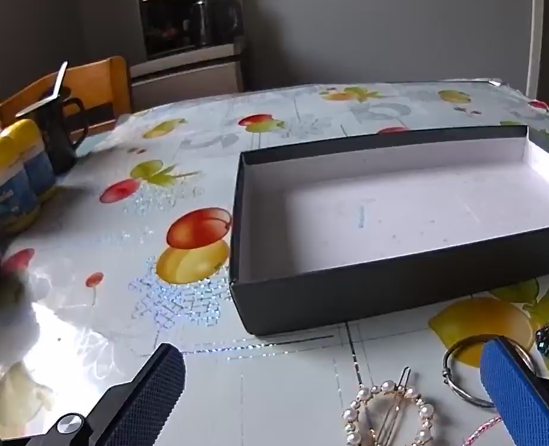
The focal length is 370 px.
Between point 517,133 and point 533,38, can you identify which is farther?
point 533,38

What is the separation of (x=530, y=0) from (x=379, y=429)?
1842 millimetres

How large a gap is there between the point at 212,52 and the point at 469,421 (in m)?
1.15

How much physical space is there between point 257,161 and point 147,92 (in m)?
0.95

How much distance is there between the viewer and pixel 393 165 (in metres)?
0.33

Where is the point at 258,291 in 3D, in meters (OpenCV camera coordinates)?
(-0.008, 0.033, 0.177)

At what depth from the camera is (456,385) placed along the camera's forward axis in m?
0.15

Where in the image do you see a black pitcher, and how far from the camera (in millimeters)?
(55, 135), 482 millimeters

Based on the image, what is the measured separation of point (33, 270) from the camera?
293mm

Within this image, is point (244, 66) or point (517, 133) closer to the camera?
point (517, 133)

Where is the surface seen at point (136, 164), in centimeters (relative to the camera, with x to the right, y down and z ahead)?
(-18.5, -7.8, 46.1)

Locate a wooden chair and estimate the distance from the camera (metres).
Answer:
(89,85), 0.709 metres

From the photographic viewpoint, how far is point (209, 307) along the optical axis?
0.22 meters

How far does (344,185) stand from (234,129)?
0.804 ft

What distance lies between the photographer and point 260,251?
10.14 inches

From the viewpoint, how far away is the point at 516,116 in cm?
44.8

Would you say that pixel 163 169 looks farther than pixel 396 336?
Yes

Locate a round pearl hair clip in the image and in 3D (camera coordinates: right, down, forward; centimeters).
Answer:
(395, 423), at (5.1, 9.0, 13.9)

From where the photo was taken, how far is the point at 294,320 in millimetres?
191

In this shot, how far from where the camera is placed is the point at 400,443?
0.13 m

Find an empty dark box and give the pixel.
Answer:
(427, 289)
